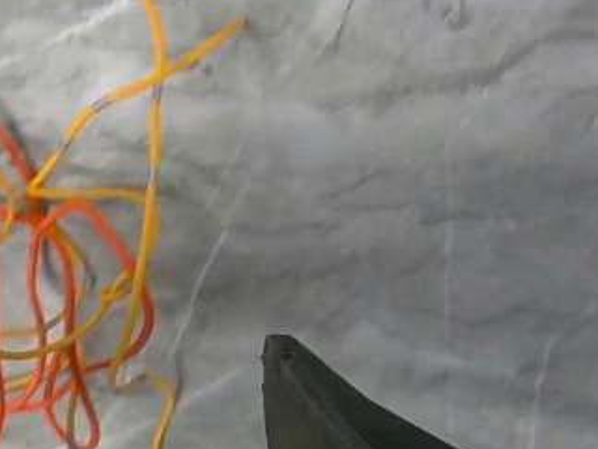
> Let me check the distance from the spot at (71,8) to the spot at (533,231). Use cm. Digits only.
9.5
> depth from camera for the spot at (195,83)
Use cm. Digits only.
15.3
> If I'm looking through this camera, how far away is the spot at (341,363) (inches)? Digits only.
6.7
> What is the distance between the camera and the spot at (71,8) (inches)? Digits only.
5.9
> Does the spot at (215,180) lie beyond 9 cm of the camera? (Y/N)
Y.
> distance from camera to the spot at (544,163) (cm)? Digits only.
15.2
